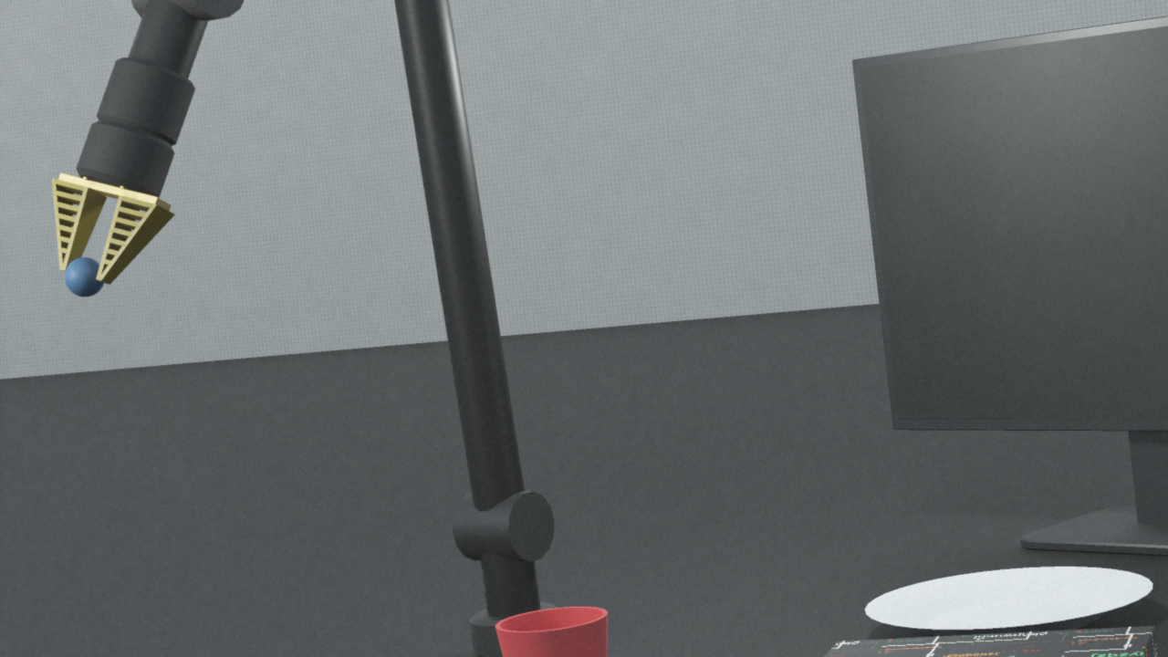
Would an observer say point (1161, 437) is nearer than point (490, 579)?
No

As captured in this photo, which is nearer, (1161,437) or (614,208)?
(1161,437)

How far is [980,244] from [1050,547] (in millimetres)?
310

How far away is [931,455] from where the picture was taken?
3005 millimetres

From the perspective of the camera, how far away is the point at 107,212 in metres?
6.150

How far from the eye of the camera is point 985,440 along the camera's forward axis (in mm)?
3082

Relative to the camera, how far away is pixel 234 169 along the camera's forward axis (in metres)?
5.987

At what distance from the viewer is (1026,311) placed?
93.82 inches

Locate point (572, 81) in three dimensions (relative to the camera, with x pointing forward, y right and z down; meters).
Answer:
(5.602, -0.026, -0.558)

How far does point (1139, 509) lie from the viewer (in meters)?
2.332

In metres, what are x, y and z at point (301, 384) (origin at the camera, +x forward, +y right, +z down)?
(5.088, -0.579, 0.115)

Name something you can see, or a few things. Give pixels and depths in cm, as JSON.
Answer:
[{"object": "ball", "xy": [83, 276], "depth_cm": 178.3}]

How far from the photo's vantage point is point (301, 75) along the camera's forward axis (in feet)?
19.297

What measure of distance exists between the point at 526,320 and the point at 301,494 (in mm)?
2387

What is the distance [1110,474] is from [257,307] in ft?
11.760

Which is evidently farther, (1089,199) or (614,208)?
(614,208)

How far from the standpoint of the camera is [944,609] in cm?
207.3

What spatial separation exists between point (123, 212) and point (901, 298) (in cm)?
96.4
